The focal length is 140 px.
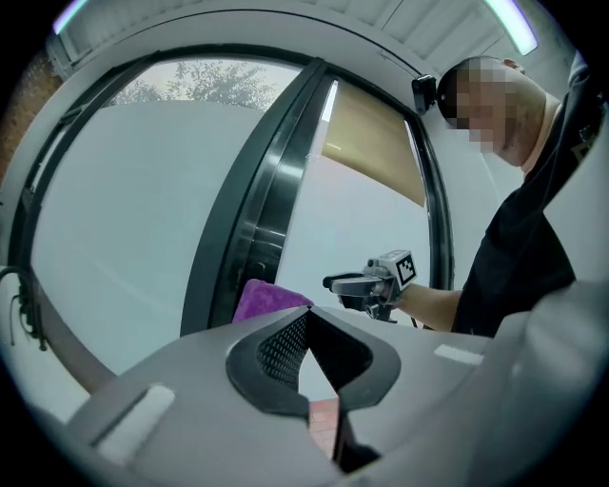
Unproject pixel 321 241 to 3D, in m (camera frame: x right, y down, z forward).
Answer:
(0.043, 0.004, 0.419)

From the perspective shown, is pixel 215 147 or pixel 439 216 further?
pixel 439 216

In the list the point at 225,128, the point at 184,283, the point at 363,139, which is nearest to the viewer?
the point at 184,283

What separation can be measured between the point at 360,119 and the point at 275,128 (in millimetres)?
473

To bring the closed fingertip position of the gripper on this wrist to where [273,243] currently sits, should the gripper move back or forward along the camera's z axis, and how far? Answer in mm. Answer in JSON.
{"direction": "forward", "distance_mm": 263}

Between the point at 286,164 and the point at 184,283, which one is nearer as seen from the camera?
the point at 184,283

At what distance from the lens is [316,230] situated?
0.422 metres

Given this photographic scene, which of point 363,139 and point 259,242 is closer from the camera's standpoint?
point 259,242

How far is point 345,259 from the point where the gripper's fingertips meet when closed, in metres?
0.339

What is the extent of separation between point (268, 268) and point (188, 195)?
325 millimetres

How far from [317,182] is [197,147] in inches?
17.23

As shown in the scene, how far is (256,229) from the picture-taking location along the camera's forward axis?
36.3 cm

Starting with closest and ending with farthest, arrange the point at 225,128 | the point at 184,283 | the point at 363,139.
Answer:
1. the point at 184,283
2. the point at 225,128
3. the point at 363,139

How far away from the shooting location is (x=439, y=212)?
1.978 ft

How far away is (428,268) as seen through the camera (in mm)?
535

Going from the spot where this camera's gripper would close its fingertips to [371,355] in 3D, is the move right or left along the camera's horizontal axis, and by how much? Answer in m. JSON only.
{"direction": "right", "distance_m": 0.026}

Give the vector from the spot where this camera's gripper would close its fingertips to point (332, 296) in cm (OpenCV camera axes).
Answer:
(6.7, 11.1, 28.7)

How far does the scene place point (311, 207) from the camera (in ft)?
1.409

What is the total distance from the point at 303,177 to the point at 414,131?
101.7 centimetres

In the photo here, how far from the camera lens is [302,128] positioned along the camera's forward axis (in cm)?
46.0

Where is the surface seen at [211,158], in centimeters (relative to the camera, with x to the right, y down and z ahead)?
(-30.8, -26.5, 37.9)

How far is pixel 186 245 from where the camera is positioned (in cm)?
32.1

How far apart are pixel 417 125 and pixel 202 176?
1.429 metres

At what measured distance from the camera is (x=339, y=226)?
1.456 ft

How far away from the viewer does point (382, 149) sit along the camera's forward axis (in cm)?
57.0

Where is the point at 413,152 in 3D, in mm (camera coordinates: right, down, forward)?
(636, -521, 660)
